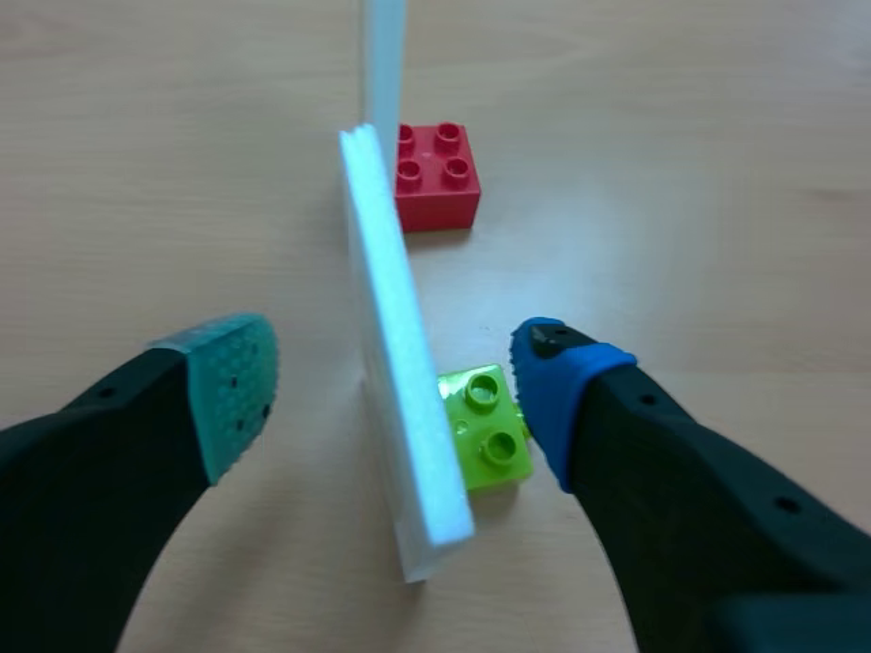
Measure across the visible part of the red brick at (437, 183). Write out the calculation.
Physical span ≈ 3.6 cm
Endpoints: (434, 126), (440, 230)
Span in the image = sqrt((440 - 434)^2 + (230 - 126)^2) = 104 px
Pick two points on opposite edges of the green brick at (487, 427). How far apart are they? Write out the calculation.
Physical span ≈ 3.4 cm
Endpoints: (472, 369), (503, 483)
Span in the image = sqrt((503 - 472)^2 + (483 - 369)^2) = 118 px
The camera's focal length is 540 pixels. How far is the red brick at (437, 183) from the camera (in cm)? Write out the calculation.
Distance from the camera = focal length * physical span / span in the image = 540 * 3.6 / 104 = 18.7 cm
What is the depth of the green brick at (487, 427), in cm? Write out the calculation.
Distance from the camera = focal length * physical span / span in the image = 540 * 3.4 / 118 = 15.6 cm
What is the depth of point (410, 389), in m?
0.071
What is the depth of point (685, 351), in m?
0.188
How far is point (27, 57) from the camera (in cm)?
22.3
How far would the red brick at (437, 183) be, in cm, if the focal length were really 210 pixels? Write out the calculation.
Distance from the camera = focal length * physical span / span in the image = 210 * 3.6 / 104 = 7.3 cm
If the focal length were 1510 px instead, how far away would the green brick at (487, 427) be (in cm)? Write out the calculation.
Distance from the camera = focal length * physical span / span in the image = 1510 * 3.4 / 118 = 43.5 cm
